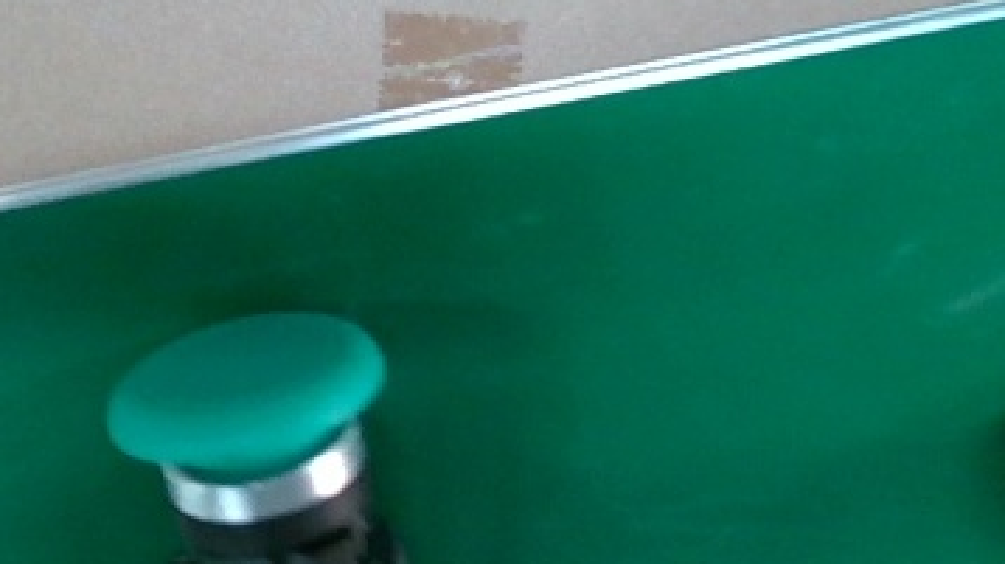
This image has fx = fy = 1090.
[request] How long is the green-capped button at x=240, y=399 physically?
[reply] 4.1 centimetres
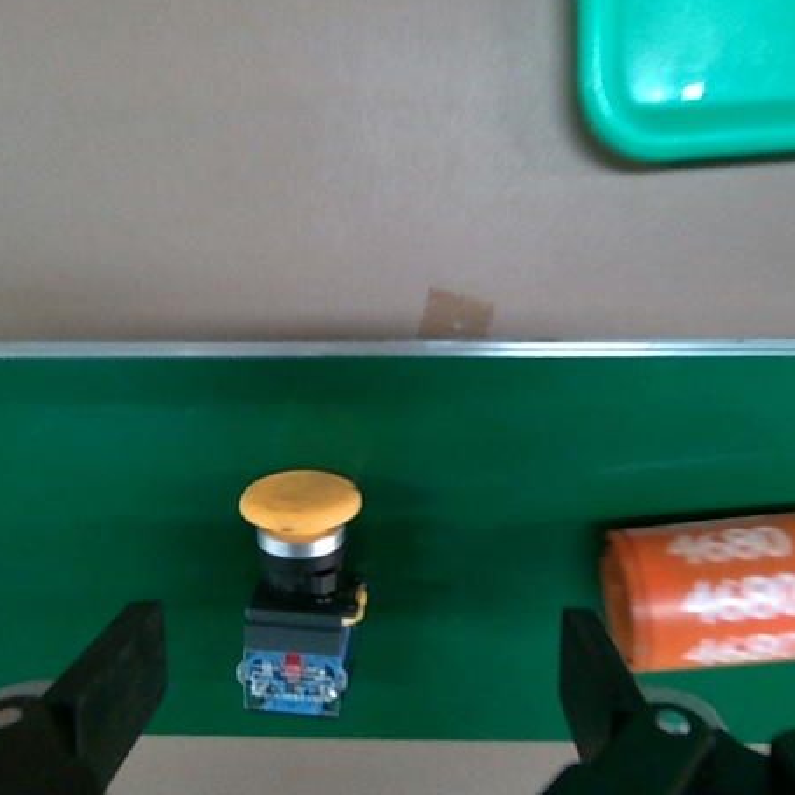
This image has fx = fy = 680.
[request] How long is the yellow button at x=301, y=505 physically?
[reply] 3.8 centimetres
